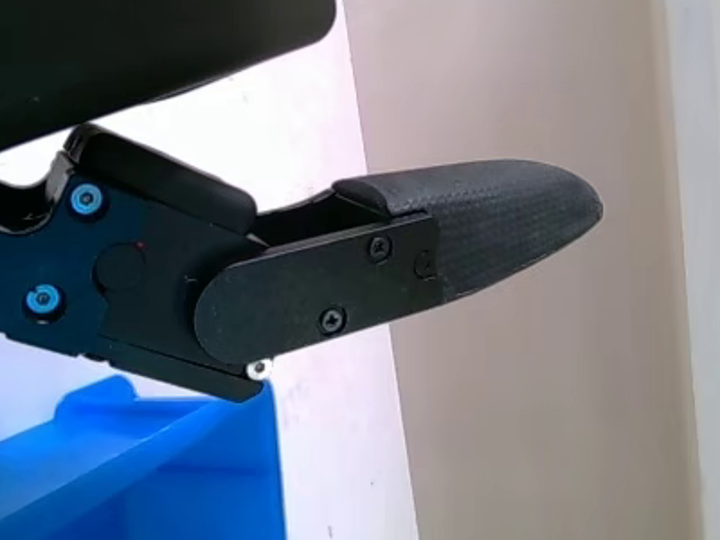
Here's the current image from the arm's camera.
- What's the camera depth reading for the point at (x=238, y=450), in meters?
- 0.280 meters
- For this image, determine the depth of the point at (x=222, y=477). Use meters.
- 0.282 meters
- Could you estimate how far the point at (x=269, y=537) is from the camera, in meters?
- 0.279 meters
- How far into the scene is the point at (x=200, y=522), counting from the camera, in meters?
- 0.286 meters
- Measure the point at (x=200, y=522) to the point at (x=238, y=450), straight line. Use meters.
- 0.035 meters
